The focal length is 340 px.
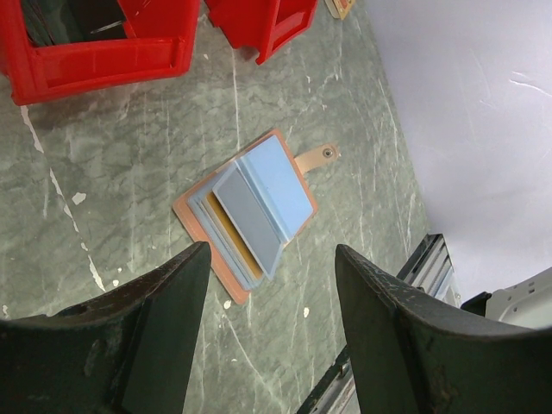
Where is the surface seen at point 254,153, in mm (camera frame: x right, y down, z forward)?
(-19, -54, 325)

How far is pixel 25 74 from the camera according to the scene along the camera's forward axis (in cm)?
16.9

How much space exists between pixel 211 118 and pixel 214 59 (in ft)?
0.201

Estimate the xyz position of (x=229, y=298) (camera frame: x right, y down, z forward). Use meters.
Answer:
(-0.039, 0.077, 0.290)

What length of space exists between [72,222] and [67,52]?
0.099 meters

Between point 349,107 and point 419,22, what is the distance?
26.3 cm

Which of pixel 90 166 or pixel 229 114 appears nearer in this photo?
pixel 90 166

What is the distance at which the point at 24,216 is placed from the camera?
0.193m

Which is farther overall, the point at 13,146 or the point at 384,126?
the point at 384,126

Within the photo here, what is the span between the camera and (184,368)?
11.6 centimetres

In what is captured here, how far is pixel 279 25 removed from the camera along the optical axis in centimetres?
33.4

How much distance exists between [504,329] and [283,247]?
285mm

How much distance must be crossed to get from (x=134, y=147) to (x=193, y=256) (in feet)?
0.518

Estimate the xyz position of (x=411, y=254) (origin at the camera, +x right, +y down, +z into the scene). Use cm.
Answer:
(24.1, 8.1, 59.5)

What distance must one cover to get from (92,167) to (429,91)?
618mm

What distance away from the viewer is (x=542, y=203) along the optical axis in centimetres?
59.2

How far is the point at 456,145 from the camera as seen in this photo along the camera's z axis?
25.28 inches

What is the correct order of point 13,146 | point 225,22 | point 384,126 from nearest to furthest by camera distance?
point 13,146 < point 225,22 < point 384,126

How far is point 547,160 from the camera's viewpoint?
567 millimetres

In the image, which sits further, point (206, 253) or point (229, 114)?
point (229, 114)

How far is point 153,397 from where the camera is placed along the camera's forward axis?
0.088 metres

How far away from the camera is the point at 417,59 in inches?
24.82

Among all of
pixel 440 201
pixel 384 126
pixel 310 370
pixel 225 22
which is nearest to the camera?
pixel 225 22
